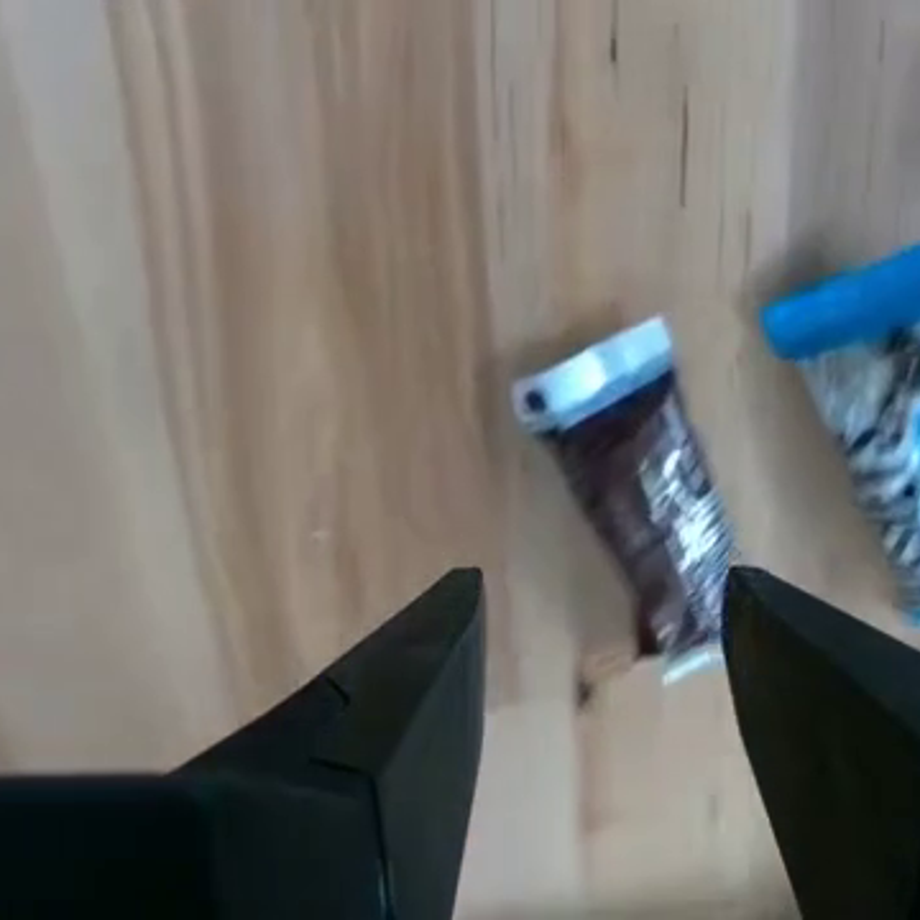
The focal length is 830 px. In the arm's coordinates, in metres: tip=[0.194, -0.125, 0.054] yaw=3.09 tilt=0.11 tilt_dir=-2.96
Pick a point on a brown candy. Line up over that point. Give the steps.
Brown candy: pixel (640, 522)
Where the gripper would land: (560, 456)
Offset right in the picture ≈ 0.016 m
Offset up in the picture ≈ -0.014 m
Picture right, in the arm's axes = (cos(yaw), sin(yaw)) = (cos(3.09), sin(3.09)) = (-0.999, 0.052)
Picture up, in the arm's axes = (-sin(yaw), cos(yaw)) = (-0.052, -0.999)
Move = offset right · picture right + offset up · picture up = 0.016 · (-0.999, 0.052) + (-0.014) · (-0.052, -0.999) = (-0.015, 0.015) m
Target = tip + move = (0.194, -0.125) + (-0.015, 0.015) = (0.179, -0.110) m
Length of the move = √((-0.015)² + 0.015²) = 0.021 m
Lined up already (within 0.02 m)? 0.021 ≥ 0.02, so no
